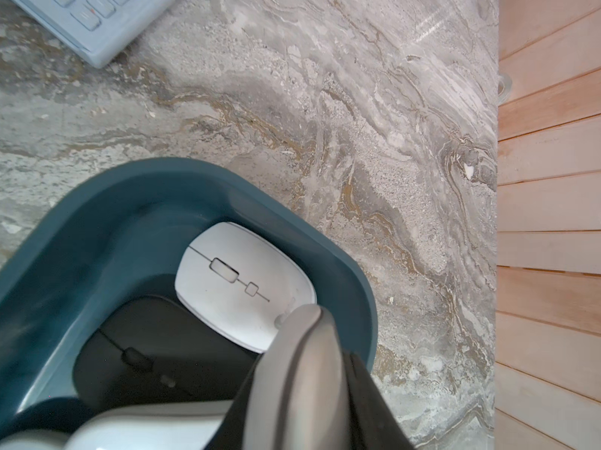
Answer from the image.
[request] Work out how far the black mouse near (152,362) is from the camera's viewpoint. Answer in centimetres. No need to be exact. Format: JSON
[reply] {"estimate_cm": 13}
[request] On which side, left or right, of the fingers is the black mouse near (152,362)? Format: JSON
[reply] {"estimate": "left"}
